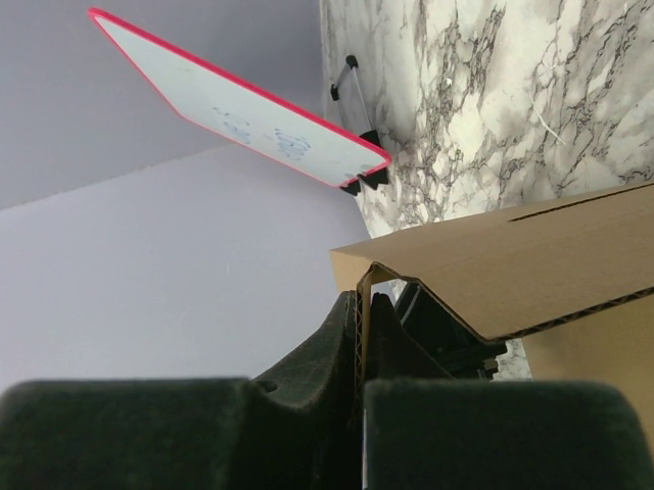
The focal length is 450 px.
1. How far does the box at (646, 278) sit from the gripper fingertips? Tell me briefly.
About 85 millimeters from the box at (646, 278).
